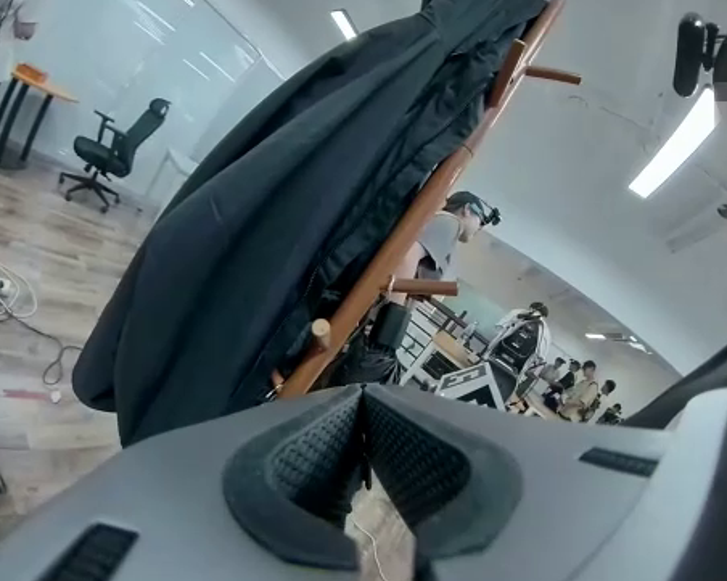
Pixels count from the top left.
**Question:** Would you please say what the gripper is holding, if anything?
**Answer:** It appears to hold nothing

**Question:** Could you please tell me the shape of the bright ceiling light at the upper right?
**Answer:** Long, thin rectangle

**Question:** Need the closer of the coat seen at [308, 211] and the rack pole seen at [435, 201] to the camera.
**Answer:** coat

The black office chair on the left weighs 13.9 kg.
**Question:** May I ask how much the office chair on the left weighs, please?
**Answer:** The office chair on the left weighs 13.9 kg.

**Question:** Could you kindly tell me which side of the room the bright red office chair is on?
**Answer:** The office chair is black, on the left

